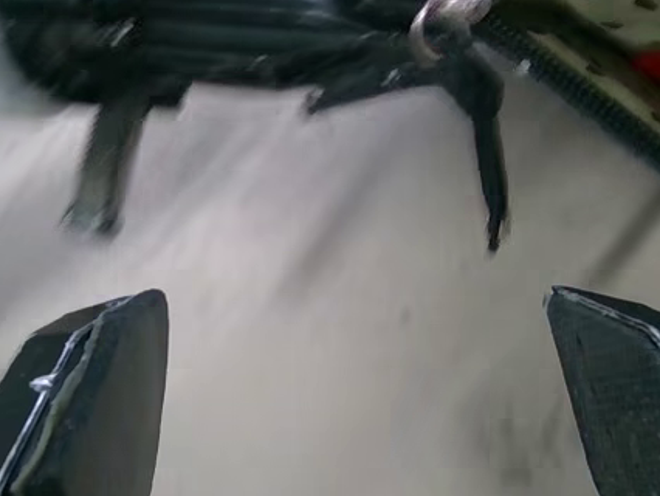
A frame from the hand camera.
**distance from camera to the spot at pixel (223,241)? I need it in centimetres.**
Looks like 21.8cm.

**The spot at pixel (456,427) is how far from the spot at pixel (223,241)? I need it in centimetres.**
The distance is about 10.5cm.

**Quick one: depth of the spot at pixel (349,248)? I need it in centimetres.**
Approximately 19.5cm.

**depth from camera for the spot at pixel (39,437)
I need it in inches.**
2.3in, roughly.

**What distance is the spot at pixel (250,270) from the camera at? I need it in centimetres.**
20.8cm, roughly.

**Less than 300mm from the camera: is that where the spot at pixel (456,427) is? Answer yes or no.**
Yes

